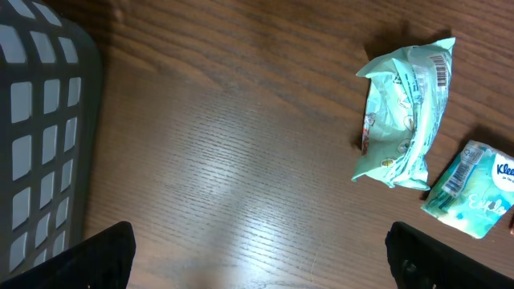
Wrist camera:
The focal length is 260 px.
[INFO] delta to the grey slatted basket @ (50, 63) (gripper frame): Left: 5.0 inches, up: 1.9 inches, forward: 3.7 inches.
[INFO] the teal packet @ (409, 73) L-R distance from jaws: Right: 4.2 inches.
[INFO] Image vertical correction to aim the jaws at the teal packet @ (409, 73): Up.
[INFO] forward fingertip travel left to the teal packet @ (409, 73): 4.5 inches.
